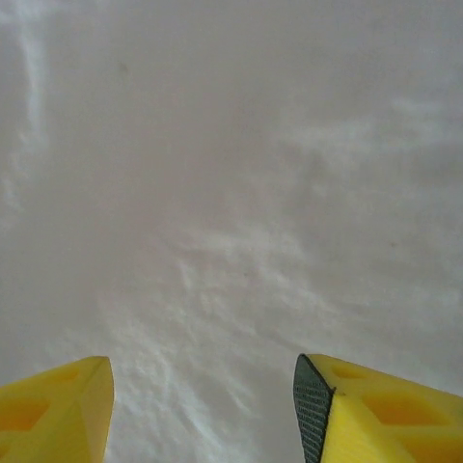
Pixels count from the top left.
(1) Which way to the fabric located at (231, 146) from the tool tip, left or right?
a: left
b: right
Solution: b
(2) Is the fabric located at (231, 146) beyond where the jaws end up after a 18 centimetres advance along their pointing direction?
a: No
b: Yes
Solution: a
(3) up or down in the picture so the gripper points at the fabric located at (231, 146)
a: down
b: up
Solution: b
